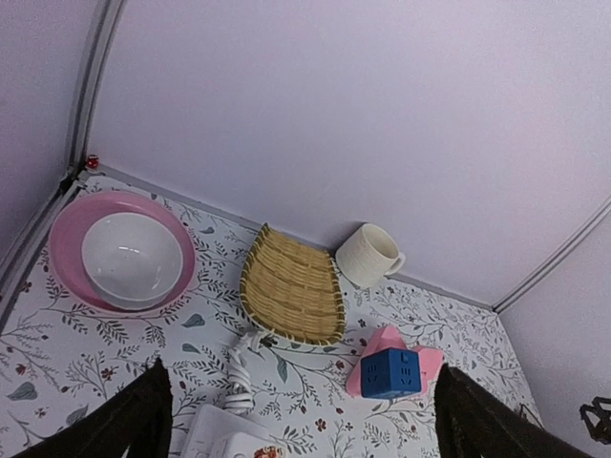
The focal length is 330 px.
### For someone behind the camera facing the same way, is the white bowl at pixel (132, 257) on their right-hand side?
No.

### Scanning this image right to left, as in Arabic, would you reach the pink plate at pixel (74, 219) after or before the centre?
After.

